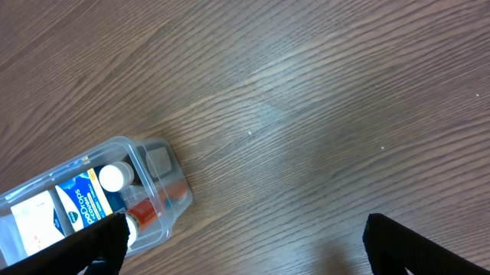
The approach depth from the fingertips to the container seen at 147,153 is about 7.7 inches.
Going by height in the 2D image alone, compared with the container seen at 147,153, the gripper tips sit lower.
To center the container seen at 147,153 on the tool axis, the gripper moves 4.7 inches to the left and 2.9 inches down.
